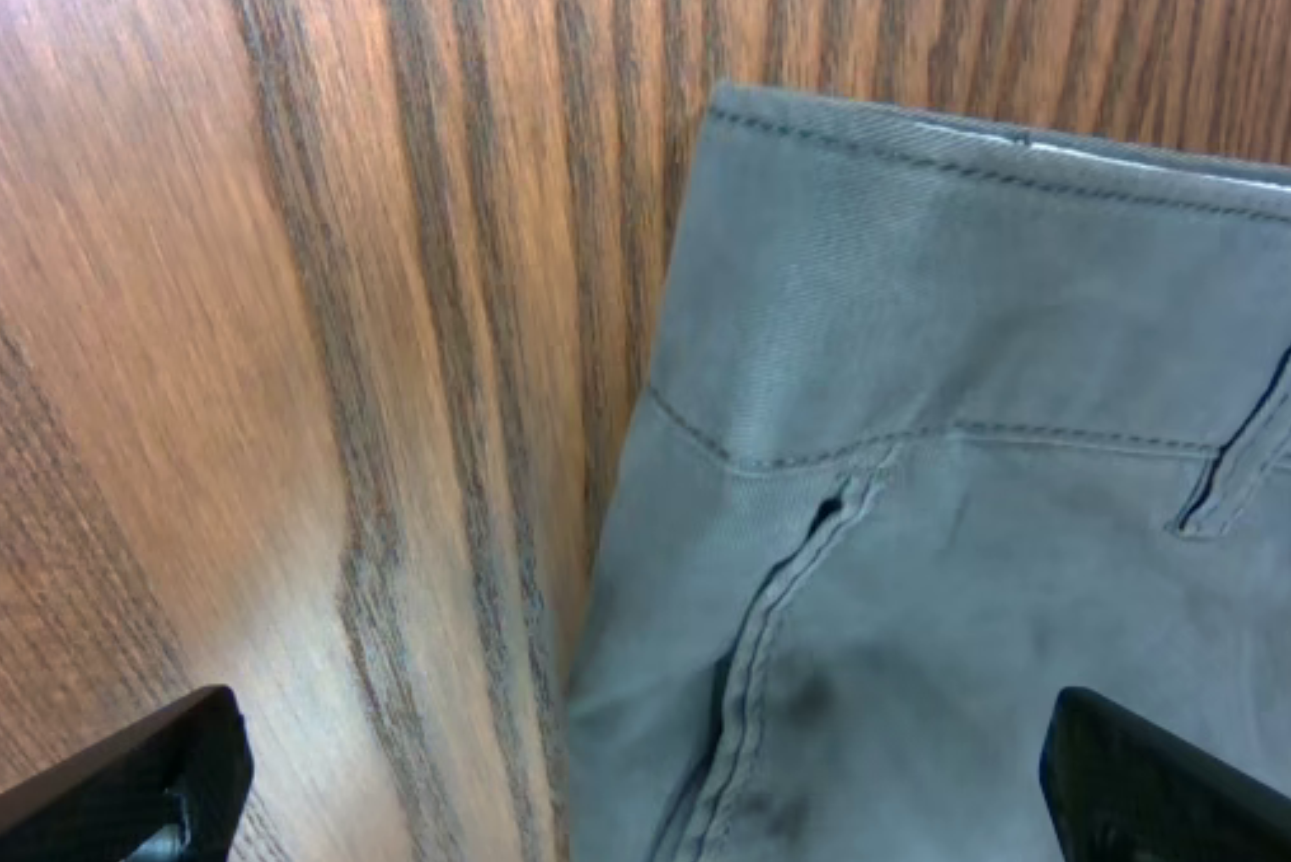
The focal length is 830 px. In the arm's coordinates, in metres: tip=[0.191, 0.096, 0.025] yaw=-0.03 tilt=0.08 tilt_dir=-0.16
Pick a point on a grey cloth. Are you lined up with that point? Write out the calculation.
Grey cloth: at (1043, 453)
Spot straight below the gripper: (628, 541)
Error right in the image ≈ 0.066 m
Error up in the image ≈ 0.013 m
Image right, in the arm's axes = (cos(yaw), sin(yaw)) = (cos(-0.03), sin(-0.03)) = (1.000, -0.030)
Image up, in the arm's axes = (-sin(yaw), cos(yaw)) = (0.030, 1.000)
Move = error right * image right + error up * image up = 0.066 * (1.000, -0.030) + 0.013 * (0.030, 1.000) = (0.066, 0.011) m
New position = tip + move = (0.191, 0.096) + (0.066, 0.011) = (0.257, 0.107) m
Length of the move = sqrt(0.066^2 + 0.011^2) = 0.067 m
Lined up (within 0.02 m)? 0.067 >= 0.02, so no
